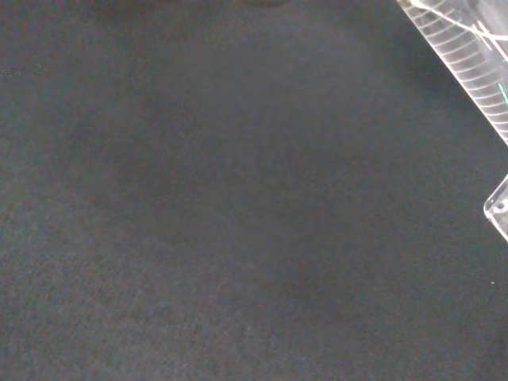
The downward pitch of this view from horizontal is 81 deg.
